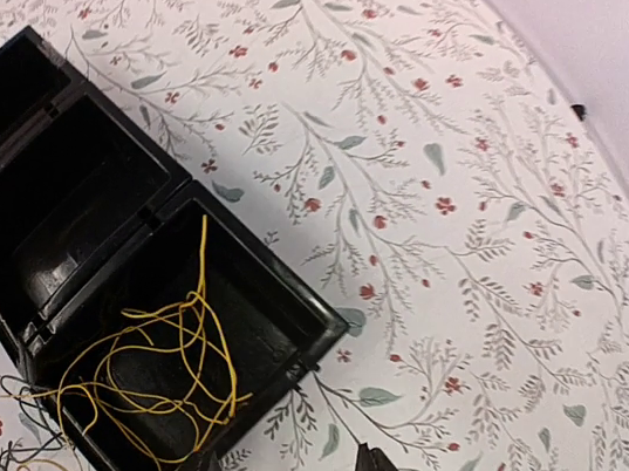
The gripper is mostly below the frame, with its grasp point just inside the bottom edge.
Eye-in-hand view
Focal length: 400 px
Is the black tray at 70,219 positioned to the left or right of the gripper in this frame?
left
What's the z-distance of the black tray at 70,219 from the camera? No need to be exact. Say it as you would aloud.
two hundred ninety-three millimetres
